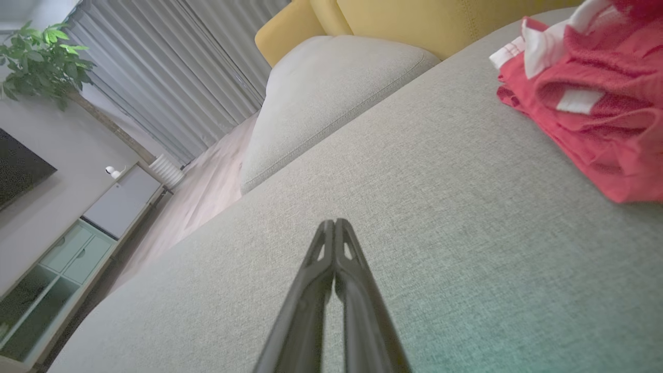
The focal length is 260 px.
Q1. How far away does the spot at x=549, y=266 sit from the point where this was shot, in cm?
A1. ~11.9 centimeters

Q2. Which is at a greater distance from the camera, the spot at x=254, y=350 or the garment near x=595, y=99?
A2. the spot at x=254, y=350

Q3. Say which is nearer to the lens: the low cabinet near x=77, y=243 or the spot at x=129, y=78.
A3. the low cabinet near x=77, y=243

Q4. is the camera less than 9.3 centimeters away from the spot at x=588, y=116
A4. no

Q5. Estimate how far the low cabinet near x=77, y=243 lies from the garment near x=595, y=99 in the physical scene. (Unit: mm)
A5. ~2597 millimeters

